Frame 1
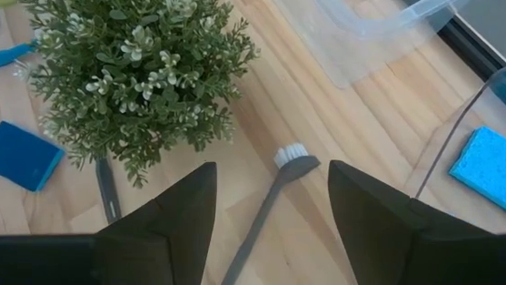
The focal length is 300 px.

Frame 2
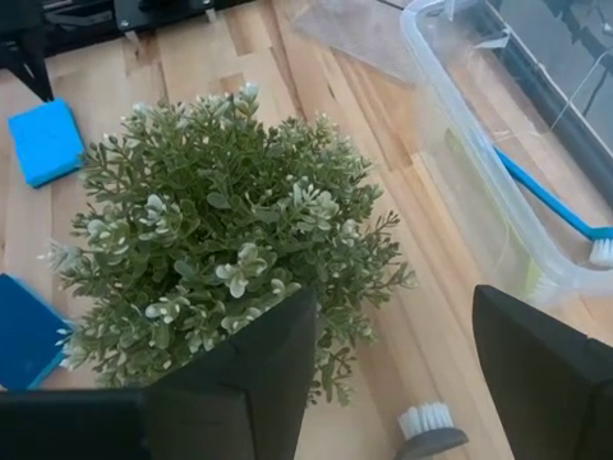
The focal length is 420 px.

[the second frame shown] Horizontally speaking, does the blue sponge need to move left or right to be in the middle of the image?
Right
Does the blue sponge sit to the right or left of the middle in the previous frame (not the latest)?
Right
